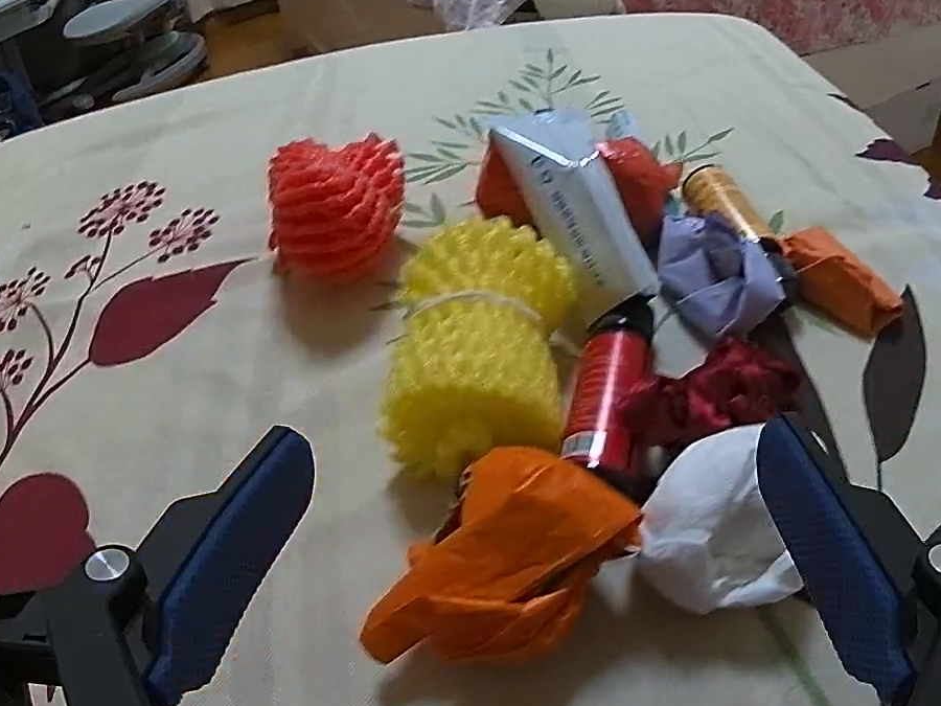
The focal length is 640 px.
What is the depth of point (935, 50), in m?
1.19
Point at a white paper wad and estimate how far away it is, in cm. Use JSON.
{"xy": [708, 532], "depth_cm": 13.5}
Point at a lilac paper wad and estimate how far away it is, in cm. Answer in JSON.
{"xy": [715, 267], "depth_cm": 21.9}
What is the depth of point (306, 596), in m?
0.15
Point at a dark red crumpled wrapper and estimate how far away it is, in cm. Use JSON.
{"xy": [715, 394], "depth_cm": 17.7}
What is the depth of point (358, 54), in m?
0.44
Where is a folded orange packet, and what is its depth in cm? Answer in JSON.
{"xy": [843, 278], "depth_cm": 21.8}
